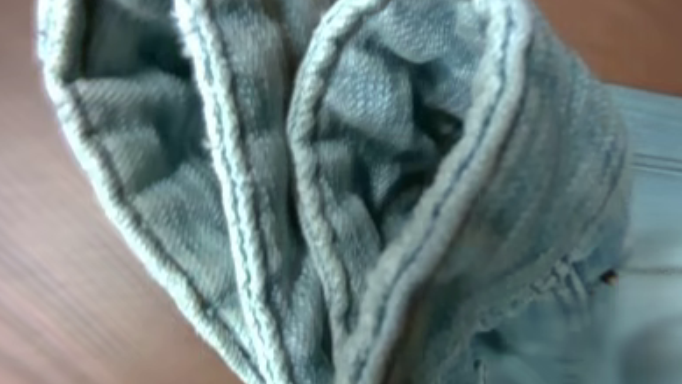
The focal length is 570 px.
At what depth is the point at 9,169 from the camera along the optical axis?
0.285 meters

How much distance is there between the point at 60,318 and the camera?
11.52 inches

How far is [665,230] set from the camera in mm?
261

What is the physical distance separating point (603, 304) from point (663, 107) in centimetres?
9.5

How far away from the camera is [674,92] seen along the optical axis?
0.798 feet

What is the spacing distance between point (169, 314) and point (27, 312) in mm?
76

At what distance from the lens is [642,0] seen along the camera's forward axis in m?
0.240

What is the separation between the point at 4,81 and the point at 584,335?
30.5cm

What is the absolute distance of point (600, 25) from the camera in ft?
0.799

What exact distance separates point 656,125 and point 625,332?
10.1 cm

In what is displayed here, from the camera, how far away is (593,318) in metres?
0.268

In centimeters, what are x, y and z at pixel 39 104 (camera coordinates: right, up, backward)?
(-14.3, 4.1, -27.8)

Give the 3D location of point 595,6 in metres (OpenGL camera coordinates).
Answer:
(0.109, 0.079, -0.243)

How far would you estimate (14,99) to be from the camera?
0.279 m

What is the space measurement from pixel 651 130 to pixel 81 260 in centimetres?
27.7

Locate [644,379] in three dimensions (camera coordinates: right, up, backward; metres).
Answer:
(0.153, -0.095, -0.274)

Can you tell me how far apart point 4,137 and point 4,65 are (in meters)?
0.034

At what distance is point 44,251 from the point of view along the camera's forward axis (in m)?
0.288
